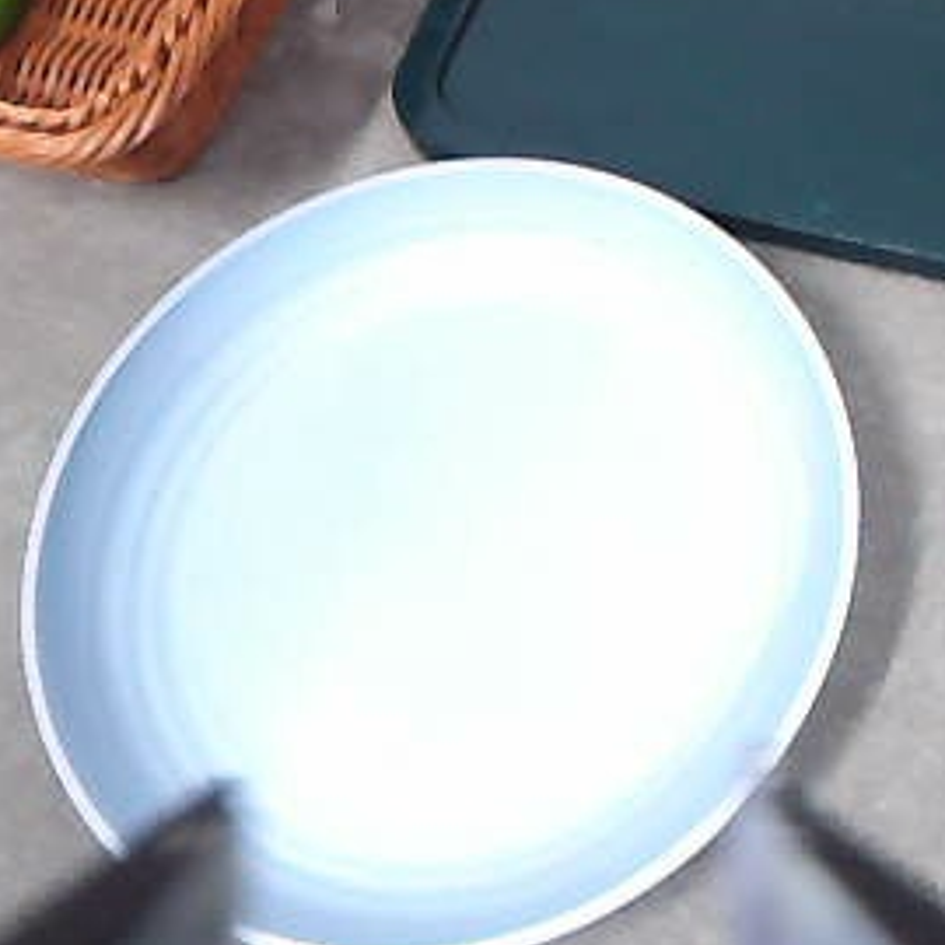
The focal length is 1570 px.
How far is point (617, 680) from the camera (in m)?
0.359
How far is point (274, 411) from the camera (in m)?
0.414
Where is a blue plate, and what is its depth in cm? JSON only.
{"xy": [439, 547], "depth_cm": 38.5}
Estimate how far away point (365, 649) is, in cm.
37.9
